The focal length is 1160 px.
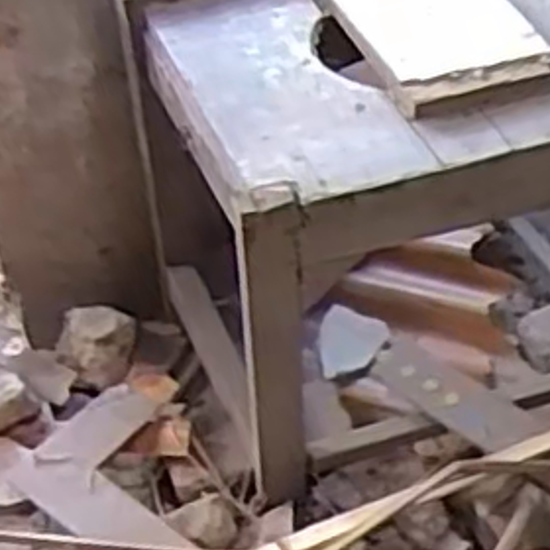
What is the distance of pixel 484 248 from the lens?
1497mm

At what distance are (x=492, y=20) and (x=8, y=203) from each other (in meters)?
0.616

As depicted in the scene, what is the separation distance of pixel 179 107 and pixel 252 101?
81 mm

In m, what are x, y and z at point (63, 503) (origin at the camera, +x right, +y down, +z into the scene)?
(-0.213, 0.234, 1.212)

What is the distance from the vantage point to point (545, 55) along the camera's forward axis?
3.486ft

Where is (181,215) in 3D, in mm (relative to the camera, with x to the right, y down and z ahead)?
(-107, -70, 1379)

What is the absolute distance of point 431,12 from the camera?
3.712 ft

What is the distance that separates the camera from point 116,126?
131.7cm

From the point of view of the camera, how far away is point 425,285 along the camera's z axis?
1.452m

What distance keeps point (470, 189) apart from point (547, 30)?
0.228 meters

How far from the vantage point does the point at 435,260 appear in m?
1.448

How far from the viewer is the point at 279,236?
0.972 m

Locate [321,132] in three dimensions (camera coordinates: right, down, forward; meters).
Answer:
(0.042, -0.125, 1.027)

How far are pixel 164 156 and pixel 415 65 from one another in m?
0.350

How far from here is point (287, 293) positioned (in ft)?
3.427

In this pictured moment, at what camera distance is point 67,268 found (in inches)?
56.57

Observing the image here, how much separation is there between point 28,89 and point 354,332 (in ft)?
1.563

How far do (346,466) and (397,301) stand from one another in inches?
11.45
